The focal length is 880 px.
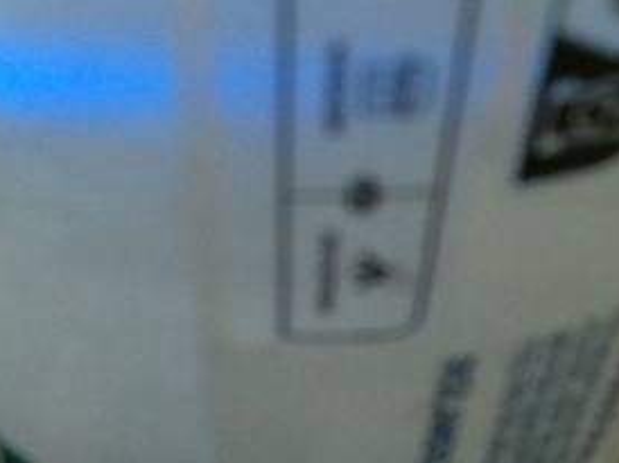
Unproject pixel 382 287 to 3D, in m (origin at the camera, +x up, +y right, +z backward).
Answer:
(-0.004, 0.005, -0.055)

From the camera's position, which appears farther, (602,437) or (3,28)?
(602,437)

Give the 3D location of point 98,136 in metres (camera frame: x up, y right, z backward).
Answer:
(0.005, -0.012, -0.050)

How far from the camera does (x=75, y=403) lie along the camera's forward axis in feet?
0.21

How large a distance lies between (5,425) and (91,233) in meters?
0.02

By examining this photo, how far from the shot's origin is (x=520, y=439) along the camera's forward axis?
0.07 metres

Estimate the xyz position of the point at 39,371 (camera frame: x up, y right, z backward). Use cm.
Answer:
(-1.0, -1.9, -6.2)

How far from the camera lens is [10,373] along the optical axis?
0.06 metres

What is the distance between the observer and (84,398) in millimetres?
63

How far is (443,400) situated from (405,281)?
12 millimetres

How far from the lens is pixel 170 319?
0.186 ft

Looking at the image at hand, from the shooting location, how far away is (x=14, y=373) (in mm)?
63

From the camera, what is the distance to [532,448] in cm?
7.2

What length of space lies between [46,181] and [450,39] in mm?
25

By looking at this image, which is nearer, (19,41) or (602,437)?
(19,41)

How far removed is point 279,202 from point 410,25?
13 mm

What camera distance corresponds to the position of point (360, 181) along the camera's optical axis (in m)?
0.05

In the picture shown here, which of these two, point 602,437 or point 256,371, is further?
point 602,437

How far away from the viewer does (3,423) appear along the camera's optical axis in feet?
0.22

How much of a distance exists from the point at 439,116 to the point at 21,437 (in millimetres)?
41
